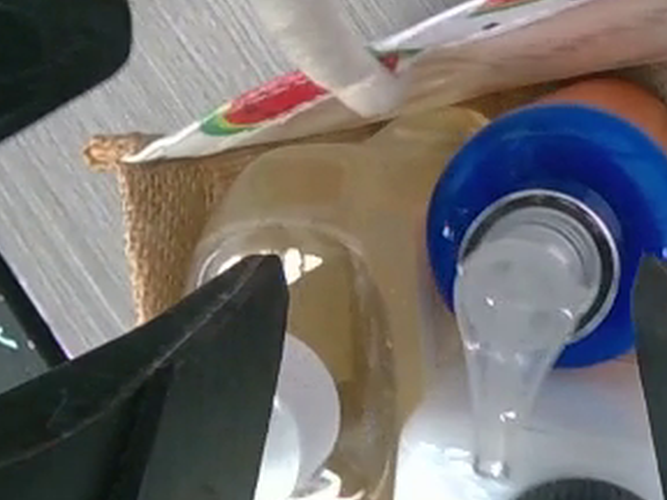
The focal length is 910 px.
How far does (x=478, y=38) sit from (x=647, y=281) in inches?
2.54

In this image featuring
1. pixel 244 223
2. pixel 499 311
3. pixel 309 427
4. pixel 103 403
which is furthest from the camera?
pixel 244 223

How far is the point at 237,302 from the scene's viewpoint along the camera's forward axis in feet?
0.41

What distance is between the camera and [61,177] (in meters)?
0.38

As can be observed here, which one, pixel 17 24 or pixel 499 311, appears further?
pixel 499 311

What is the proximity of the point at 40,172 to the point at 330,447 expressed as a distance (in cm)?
25.3

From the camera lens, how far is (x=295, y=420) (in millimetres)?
163

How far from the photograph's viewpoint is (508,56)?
0.657 feet

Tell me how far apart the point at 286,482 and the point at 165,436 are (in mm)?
67

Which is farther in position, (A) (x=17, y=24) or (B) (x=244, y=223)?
(B) (x=244, y=223)

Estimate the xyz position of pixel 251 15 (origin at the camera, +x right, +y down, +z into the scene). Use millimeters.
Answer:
(-30, -87, 336)

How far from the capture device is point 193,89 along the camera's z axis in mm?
351

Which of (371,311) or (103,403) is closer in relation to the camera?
(103,403)

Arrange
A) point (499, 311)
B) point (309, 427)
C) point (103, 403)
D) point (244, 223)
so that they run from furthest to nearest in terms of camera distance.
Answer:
1. point (244, 223)
2. point (309, 427)
3. point (499, 311)
4. point (103, 403)

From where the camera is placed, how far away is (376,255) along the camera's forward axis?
0.605ft

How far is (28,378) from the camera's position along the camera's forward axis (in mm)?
406

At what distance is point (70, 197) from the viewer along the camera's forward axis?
14.98 inches

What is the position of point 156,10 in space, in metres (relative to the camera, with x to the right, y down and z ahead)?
(-0.066, -0.091, 0.349)

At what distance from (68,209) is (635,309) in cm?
28.7

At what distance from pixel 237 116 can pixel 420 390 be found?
0.07 meters

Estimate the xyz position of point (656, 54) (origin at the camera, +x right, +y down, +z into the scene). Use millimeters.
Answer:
(99, -60, 266)

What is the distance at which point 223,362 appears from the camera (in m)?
0.12
